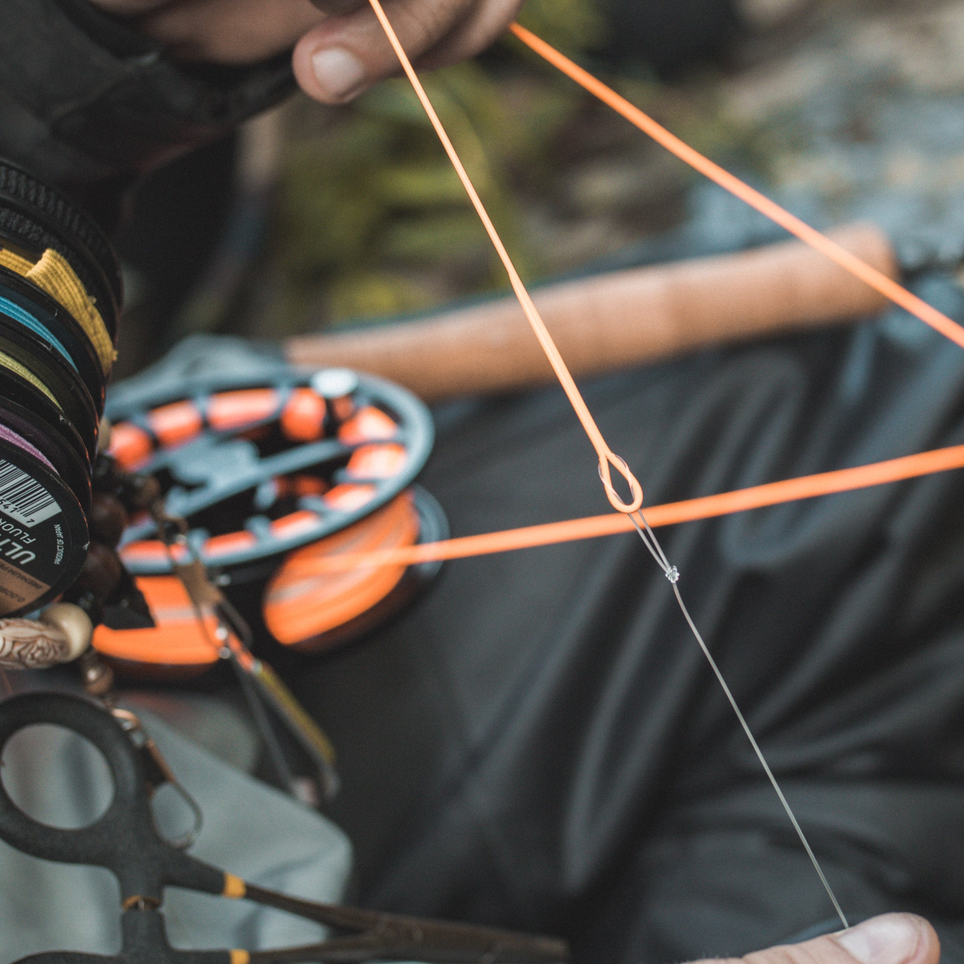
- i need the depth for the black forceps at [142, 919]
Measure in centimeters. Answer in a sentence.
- Relative to the camera, the black forceps at [142, 919] sits at a depth of 25.8 centimeters.
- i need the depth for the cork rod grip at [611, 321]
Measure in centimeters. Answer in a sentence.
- Relative to the camera, the cork rod grip at [611, 321] sits at a depth of 40.1 centimeters.
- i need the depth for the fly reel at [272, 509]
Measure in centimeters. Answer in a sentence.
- Relative to the camera, the fly reel at [272, 509] sits at a depth of 34.5 centimeters.
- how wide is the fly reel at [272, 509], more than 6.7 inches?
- No
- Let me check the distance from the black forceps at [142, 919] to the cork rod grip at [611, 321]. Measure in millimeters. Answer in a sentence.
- The distance of the black forceps at [142, 919] from the cork rod grip at [611, 321] is about 212 millimeters.
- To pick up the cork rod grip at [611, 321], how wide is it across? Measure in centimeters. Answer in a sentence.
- The true width of the cork rod grip at [611, 321] is 2.5 centimeters.
